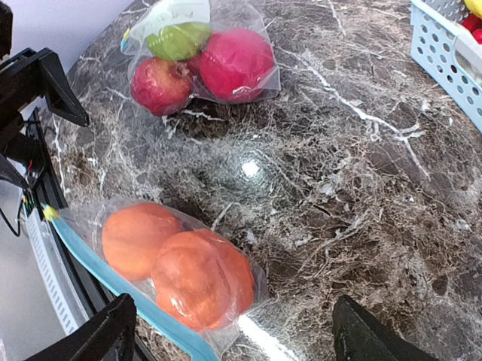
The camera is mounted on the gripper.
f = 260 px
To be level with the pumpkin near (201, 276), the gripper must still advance 5.4 centimetres.
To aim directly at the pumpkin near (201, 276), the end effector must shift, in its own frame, down.
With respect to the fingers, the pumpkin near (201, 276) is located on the left.
